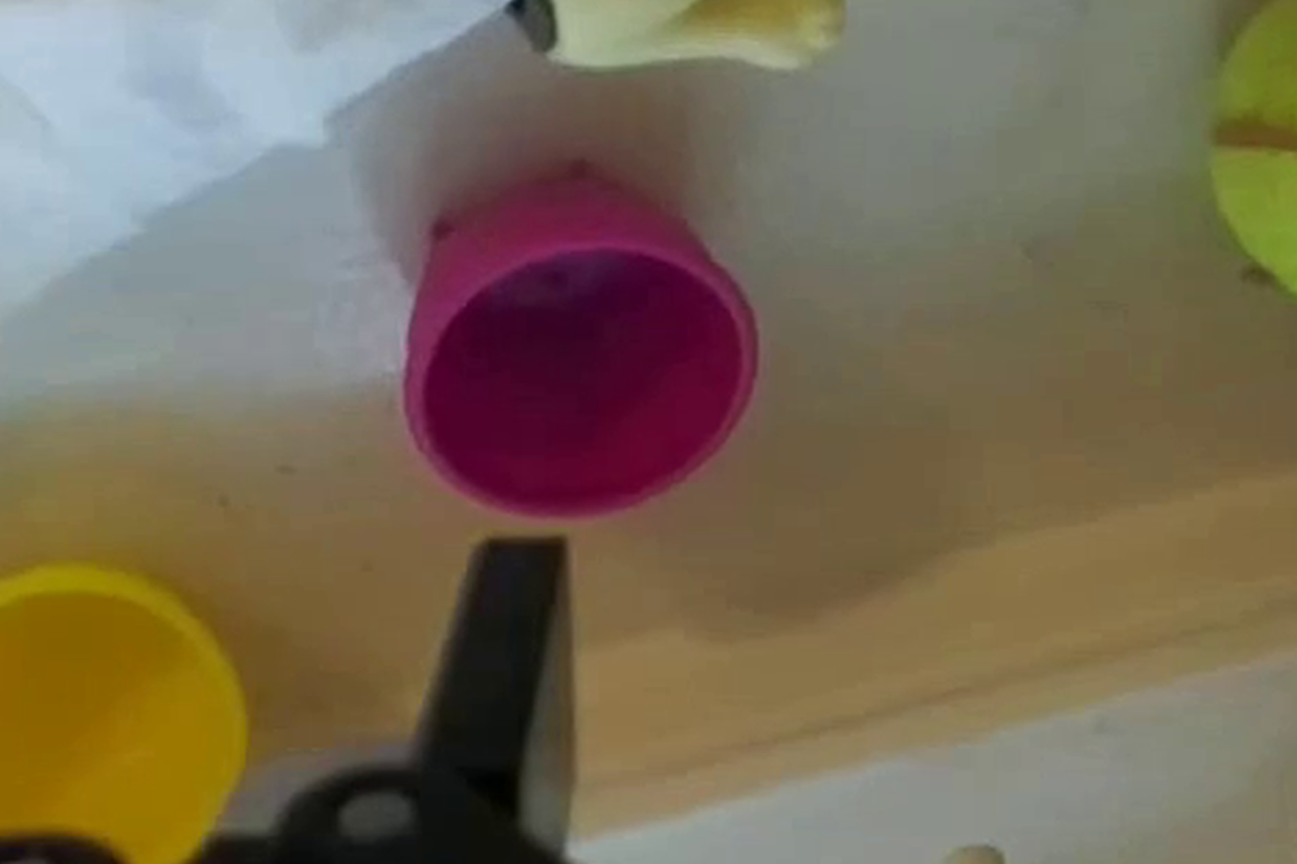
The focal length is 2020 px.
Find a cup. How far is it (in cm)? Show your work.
Location: (578, 379)
Edge pixels: (580, 172), (580, 517)
Span in pixels = 517 - 172 = 345 px
Actual span ≈ 6.2 cm
Distance from the camera = focal length × actual span / span in pixels = 2020 × 6.2 / 345 = 36.3 cm
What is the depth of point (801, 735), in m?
0.388
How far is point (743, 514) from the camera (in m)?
0.421
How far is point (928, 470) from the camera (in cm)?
42.7
